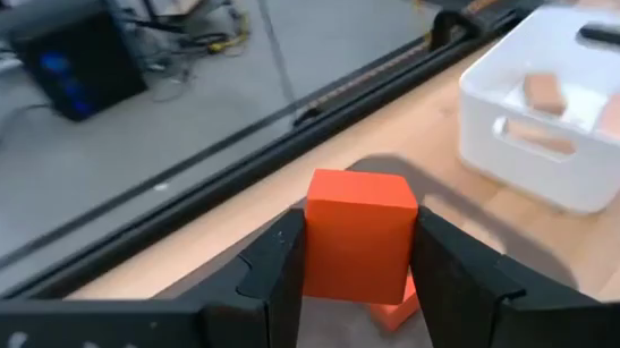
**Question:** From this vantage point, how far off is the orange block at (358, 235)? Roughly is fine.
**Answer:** 10 cm.

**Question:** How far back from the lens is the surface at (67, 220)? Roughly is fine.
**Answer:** 147 cm.

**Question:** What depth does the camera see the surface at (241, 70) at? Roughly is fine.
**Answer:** 220 cm.

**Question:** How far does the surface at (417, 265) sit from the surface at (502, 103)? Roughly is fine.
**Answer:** 22 cm.

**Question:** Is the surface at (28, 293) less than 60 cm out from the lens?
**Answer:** Yes.

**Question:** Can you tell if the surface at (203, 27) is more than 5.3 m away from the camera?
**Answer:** No.

